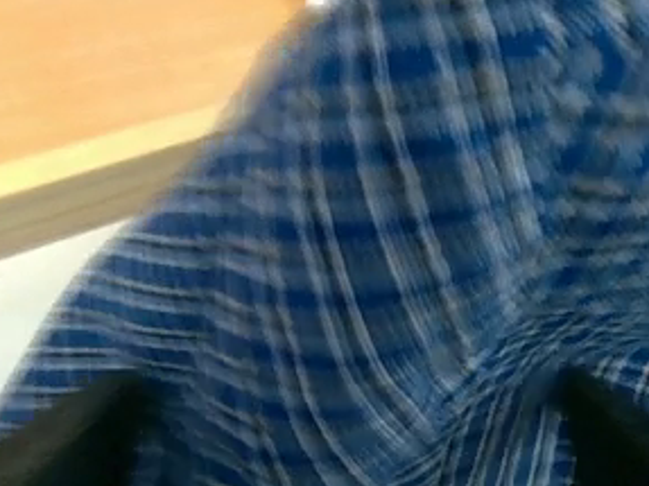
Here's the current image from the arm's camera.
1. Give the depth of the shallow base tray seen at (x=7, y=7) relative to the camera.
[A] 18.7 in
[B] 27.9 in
A
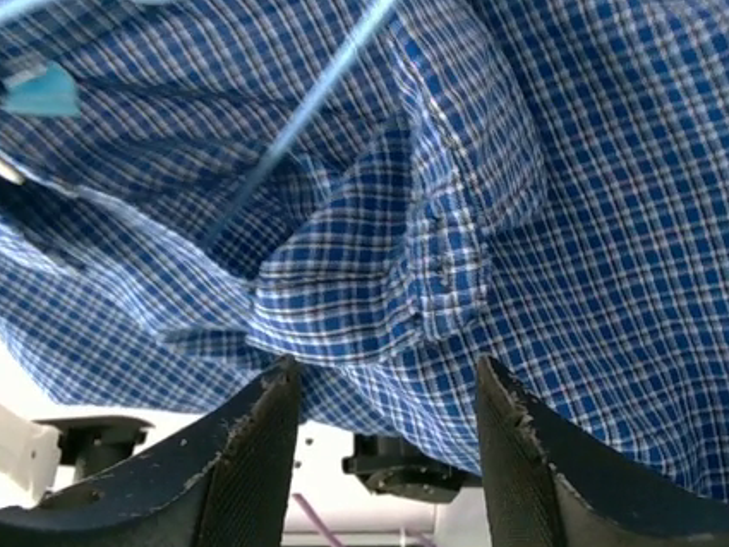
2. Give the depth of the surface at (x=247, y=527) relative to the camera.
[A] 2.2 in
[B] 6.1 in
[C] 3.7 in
C
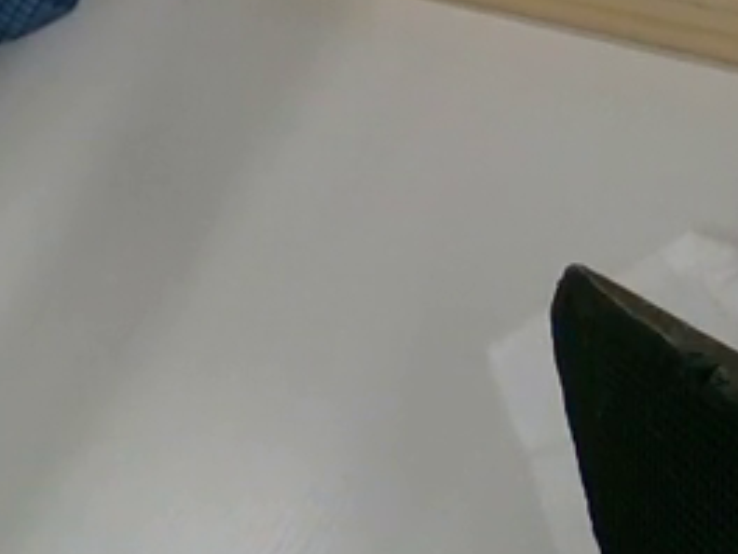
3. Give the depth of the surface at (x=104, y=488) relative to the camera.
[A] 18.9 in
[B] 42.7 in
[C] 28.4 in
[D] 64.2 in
A
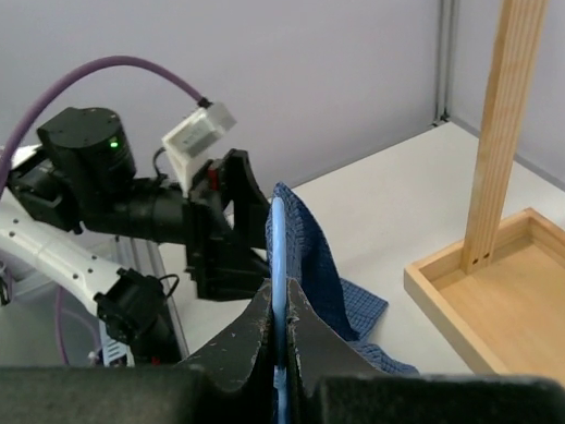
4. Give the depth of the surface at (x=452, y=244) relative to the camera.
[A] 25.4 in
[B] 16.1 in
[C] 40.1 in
A
